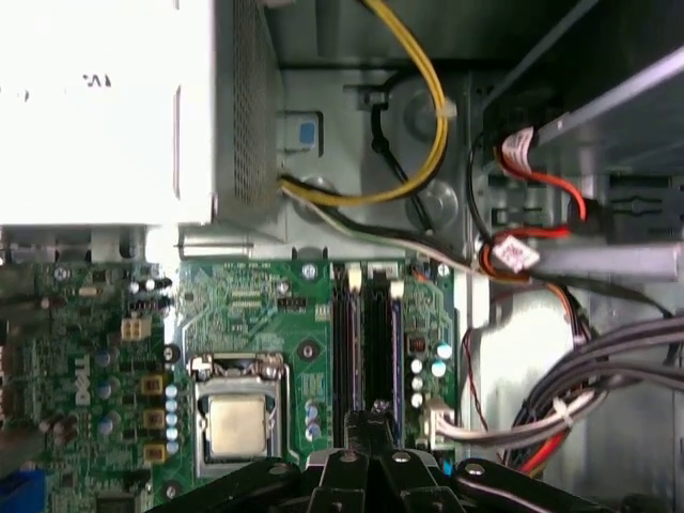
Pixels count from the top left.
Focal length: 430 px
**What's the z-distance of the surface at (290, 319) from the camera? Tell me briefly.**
Roughly 230 mm from the viewpoint.

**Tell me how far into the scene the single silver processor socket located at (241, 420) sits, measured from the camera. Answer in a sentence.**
I'd say 223 mm.

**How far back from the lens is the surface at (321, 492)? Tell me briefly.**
Depth: 88 mm.

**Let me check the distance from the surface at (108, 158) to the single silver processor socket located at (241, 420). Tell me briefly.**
Close to 172 mm.

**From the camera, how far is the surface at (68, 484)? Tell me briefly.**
Estimated at 224 mm.

